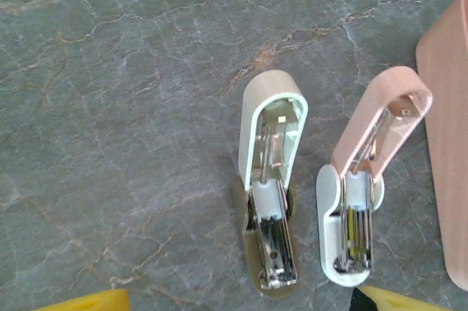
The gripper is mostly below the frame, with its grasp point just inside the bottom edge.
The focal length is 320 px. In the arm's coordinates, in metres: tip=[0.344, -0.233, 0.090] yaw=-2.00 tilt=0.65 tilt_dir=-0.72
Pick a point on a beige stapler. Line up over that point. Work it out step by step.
Beige stapler: at (270, 203)
Spot straight below the gripper: (211, 276)
Gap right in the picture: about 0.028 m
Gap up in the picture: about 0.037 m
Picture right, in the arm's axes = (cos(yaw), sin(yaw)) = (cos(-2.00), sin(-2.00)) = (-0.416, -0.909)
Picture up, in the arm's axes = (-sin(yaw), cos(yaw)) = (0.909, -0.416)
Move = gap right * picture right + gap up * picture up = 0.028 * (-0.416, -0.909) + 0.037 * (0.909, -0.416) = (0.022, -0.041) m
Target = tip + move = (0.344, -0.233) + (0.022, -0.041) = (0.366, -0.274) m
Length of the move = sqrt(0.022^2 + (-0.041)^2) = 0.047 m
Lined up already (within 0.02 m)? 0.047 >= 0.02, so no
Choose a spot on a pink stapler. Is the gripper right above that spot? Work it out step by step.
Pink stapler: at (368, 147)
Spot straight below the gripper: (211, 276)
Gap right in the picture: about 0.073 m
Gap up in the picture: about 0.062 m
Picture right, in the arm's axes = (cos(yaw), sin(yaw)) = (cos(-2.00), sin(-2.00)) = (-0.416, -0.909)
Picture up, in the arm's axes = (-sin(yaw), cos(yaw)) = (0.909, -0.416)
Move = gap right * picture right + gap up * picture up = 0.073 * (-0.416, -0.909) + 0.062 * (0.909, -0.416) = (0.026, -0.092) m
Target = tip + move = (0.344, -0.233) + (0.026, -0.092) = (0.370, -0.325) m
Length of the move = sqrt(0.026^2 + (-0.092)^2) = 0.096 m
Lined up (within 0.02 m)? 0.096 >= 0.02, so no
